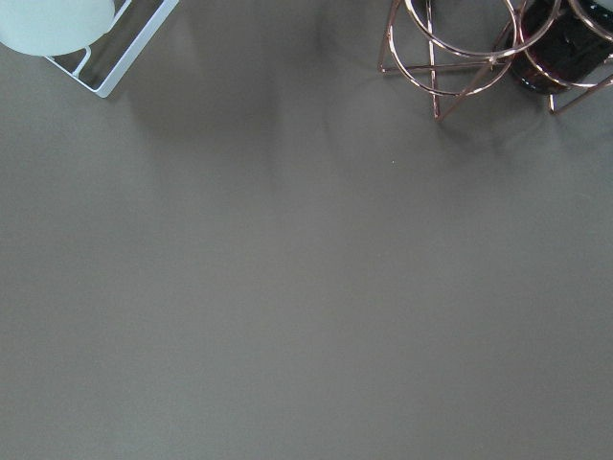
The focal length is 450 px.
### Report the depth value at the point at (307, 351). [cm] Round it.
Around 35 cm.

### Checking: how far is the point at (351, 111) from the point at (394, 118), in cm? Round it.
~3 cm

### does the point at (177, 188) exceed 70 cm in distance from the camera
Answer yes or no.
no

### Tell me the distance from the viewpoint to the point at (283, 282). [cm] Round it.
36 cm from the camera.

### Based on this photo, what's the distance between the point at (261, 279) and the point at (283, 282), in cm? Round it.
Roughly 2 cm.

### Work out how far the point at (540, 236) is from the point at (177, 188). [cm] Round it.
Roughly 29 cm in a straight line.

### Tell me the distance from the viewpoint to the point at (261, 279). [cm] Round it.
It's roughly 36 cm from the lens.

